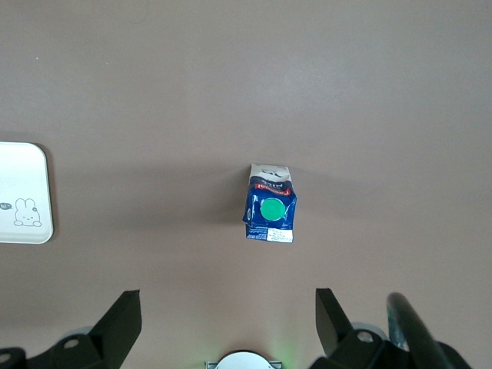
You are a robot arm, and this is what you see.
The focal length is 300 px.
Q1. How far is the green cap laterally from where the fingertips are?
A1. 1.9in right

Q2. distance camera the green cap
A2. roughly 16.8in

